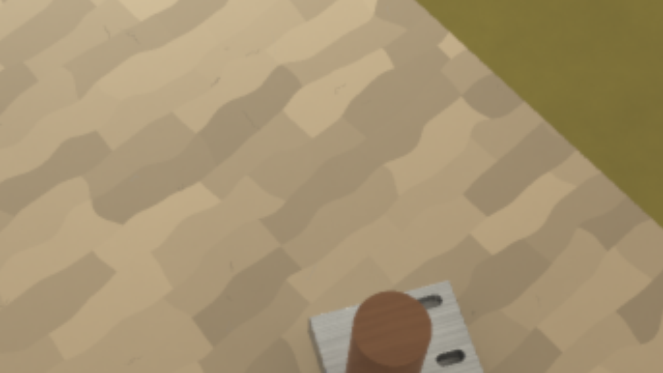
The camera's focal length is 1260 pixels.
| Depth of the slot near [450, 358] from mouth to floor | 11 millimetres |
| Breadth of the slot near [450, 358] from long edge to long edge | 6 millimetres |
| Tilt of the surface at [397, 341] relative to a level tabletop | 0 degrees |
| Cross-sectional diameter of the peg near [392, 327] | 33 millimetres |
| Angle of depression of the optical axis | 62 degrees |
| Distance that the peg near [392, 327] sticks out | 68 millimetres |
